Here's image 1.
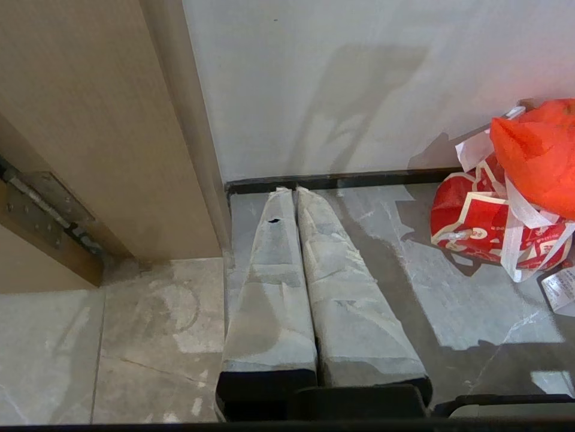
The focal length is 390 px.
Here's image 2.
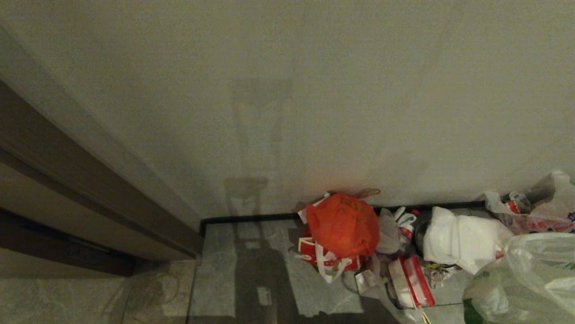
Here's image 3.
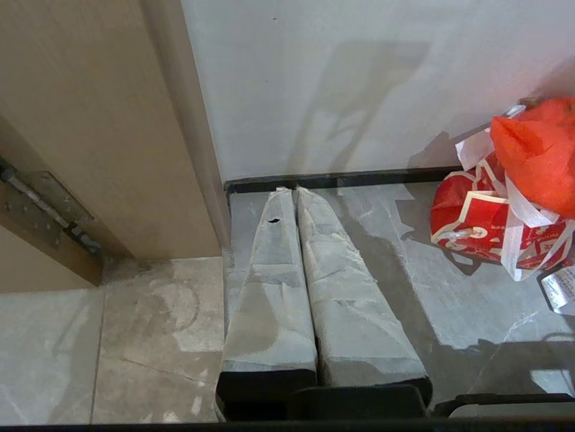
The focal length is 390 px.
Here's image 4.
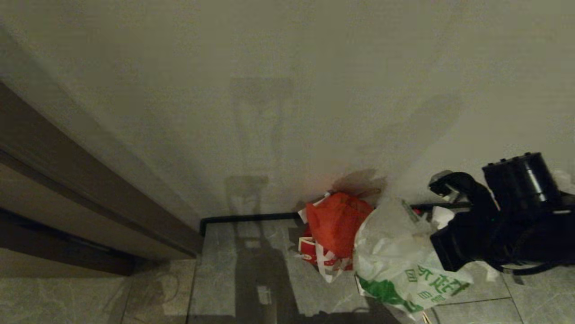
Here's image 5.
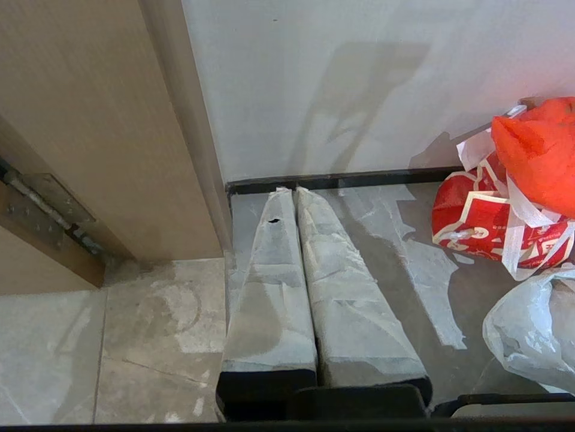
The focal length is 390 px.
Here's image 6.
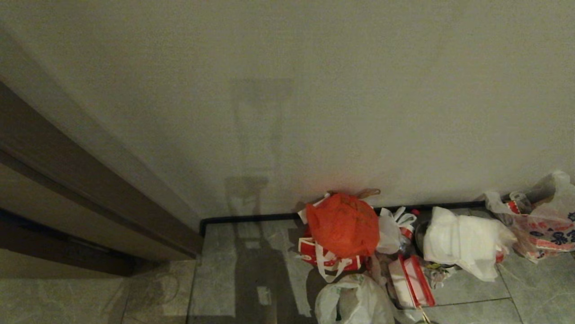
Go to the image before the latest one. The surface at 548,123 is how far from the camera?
Its depth is about 23.8 inches.
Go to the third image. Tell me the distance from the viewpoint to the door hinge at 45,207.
It's about 22.2 inches away.
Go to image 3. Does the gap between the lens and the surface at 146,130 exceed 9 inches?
Yes.
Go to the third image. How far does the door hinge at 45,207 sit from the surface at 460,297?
About 30.1 inches, straight-line.
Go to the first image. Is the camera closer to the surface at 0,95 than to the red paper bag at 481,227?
Yes.
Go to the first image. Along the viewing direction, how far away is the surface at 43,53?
12.6 inches.
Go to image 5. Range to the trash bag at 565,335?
Looks like 22.9 inches.
